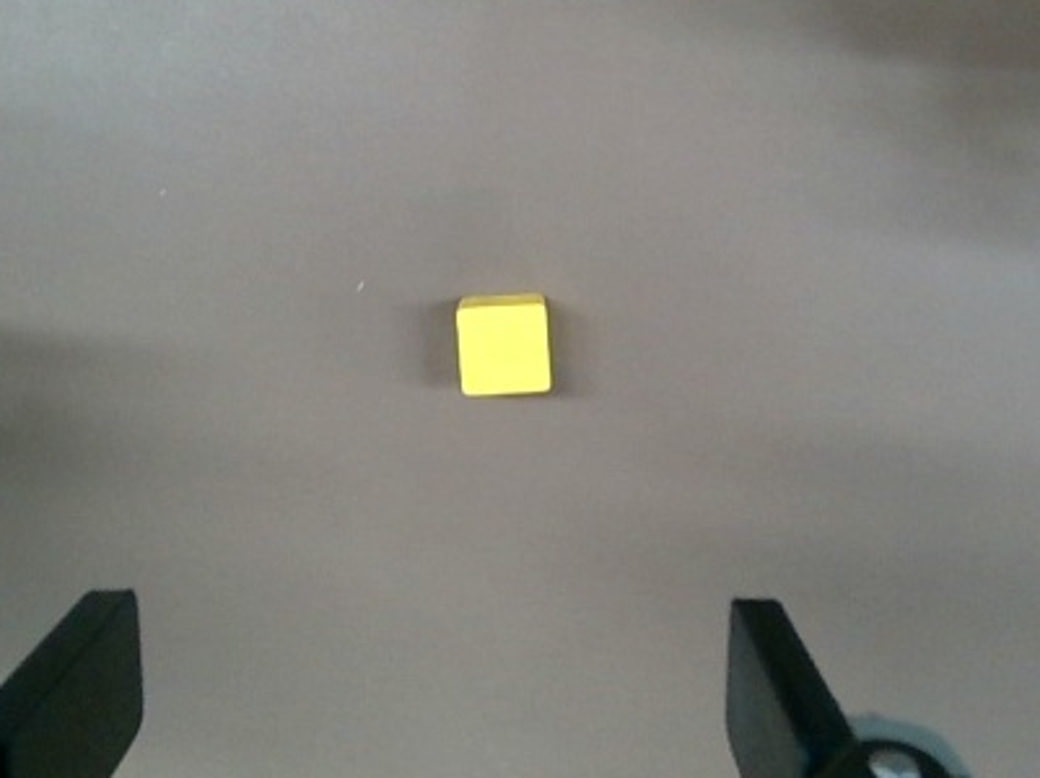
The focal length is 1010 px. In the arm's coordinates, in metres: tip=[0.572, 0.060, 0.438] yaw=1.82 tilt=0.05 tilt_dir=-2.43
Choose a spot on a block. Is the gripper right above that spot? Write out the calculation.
Block: at (504, 346)
Going straight down, the gripper lands at: (500, 316)
Offset right in the picture ≈ 0.002 m
Offset up in the picture ≈ -0.017 m
Picture right, in the arm's axes = (cos(yaw), sin(yaw)) = (cos(1.82), sin(1.82)) = (-0.247, 0.969)
Picture up, in the arm's axes = (-sin(yaw), cos(yaw)) = (-0.969, -0.247)
Move = offset right × picture right + offset up × picture up = 0.002 × (-0.247, 0.969) + (-0.017) × (-0.969, -0.247) = (0.016, 0.006) m
Target = tip + move = (0.572, 0.060) + (0.016, 0.006) = (0.588, 0.066) m
Length of the move = √(0.016² + 0.006²) = 0.017 m
Lined up (within 0.02 m)? 0.017 < 0.02, so yes
